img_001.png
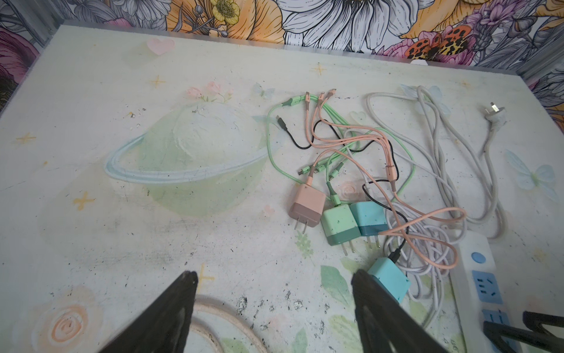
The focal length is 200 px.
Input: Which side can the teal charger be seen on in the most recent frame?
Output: Right
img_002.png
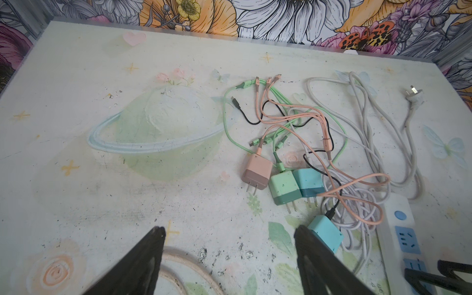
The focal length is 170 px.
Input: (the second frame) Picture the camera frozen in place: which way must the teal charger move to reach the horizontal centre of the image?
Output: Left
